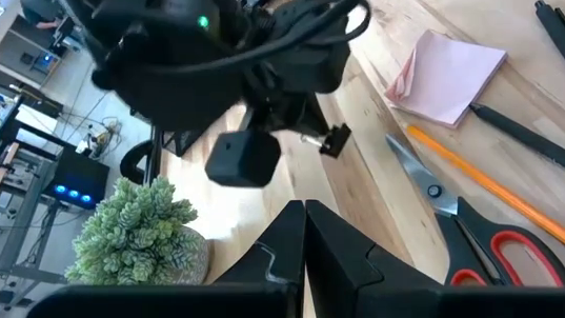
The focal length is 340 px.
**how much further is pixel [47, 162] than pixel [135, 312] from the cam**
~336 cm.

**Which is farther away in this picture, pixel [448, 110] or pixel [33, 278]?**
Pixel [33, 278].

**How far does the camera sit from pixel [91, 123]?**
~427 cm.

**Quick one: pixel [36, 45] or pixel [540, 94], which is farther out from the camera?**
Pixel [36, 45].

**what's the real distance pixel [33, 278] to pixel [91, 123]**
~214 cm.

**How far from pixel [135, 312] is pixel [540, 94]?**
~31 cm.

